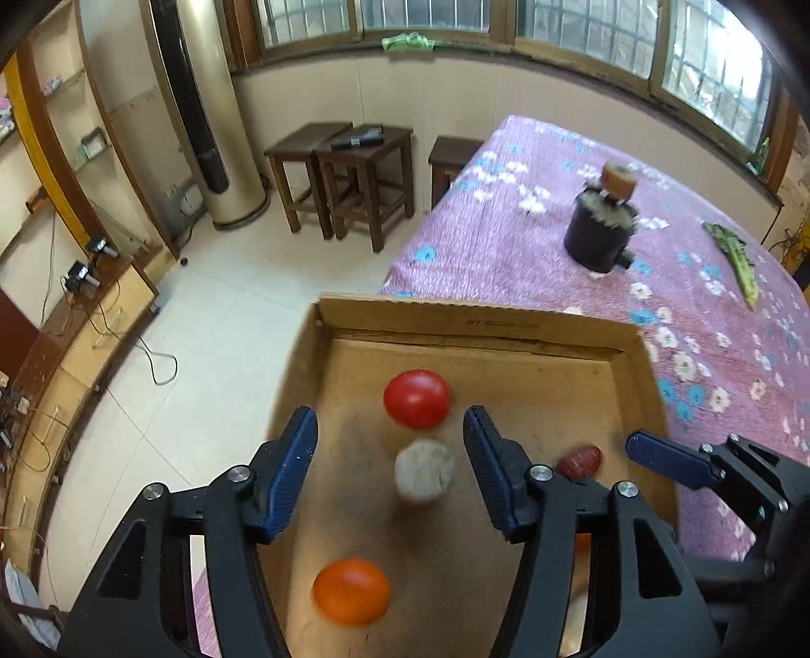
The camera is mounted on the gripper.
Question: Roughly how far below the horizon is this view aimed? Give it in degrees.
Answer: 56

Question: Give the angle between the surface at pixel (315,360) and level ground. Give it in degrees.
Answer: 84

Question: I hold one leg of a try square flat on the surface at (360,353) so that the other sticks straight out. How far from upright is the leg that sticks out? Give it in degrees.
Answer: 4

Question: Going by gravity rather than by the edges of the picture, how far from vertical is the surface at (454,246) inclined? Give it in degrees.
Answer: 90

